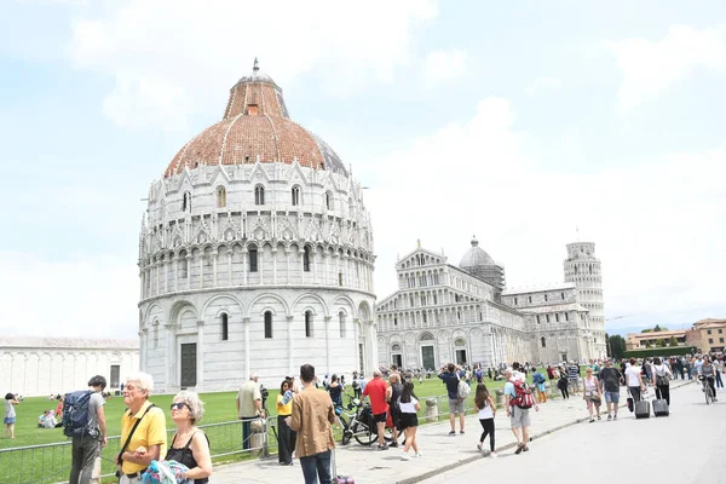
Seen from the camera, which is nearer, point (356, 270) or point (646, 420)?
point (646, 420)

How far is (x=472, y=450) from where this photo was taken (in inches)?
529

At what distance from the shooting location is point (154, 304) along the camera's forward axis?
48.8 meters

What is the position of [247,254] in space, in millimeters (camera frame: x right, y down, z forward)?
(-8593, 945, 46094)

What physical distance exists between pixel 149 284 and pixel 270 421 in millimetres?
38009

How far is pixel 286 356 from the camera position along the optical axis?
45438 mm

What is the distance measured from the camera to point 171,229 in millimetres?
48156

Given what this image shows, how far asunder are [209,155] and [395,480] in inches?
1674

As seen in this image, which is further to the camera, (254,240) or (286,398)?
(254,240)

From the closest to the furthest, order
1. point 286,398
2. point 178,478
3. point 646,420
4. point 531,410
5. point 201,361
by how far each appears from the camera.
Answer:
point 178,478, point 286,398, point 646,420, point 531,410, point 201,361

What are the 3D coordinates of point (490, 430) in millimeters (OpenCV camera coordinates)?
(2681, 3951, 13016)

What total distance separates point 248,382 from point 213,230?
32.7 metres

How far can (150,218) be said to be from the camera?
5109 cm

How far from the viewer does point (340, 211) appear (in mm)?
50500

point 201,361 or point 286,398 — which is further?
point 201,361

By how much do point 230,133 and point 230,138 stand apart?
70 centimetres

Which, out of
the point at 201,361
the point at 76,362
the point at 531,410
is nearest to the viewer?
the point at 531,410

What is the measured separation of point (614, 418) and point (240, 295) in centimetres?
3146

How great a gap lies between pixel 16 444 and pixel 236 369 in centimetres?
2764

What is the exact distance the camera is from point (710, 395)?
2252 cm

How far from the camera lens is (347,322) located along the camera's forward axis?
161 ft

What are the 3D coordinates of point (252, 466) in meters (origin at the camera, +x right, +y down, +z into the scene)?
(-2.21, 4.48, 12.37)

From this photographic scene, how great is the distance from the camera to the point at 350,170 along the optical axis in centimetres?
5441
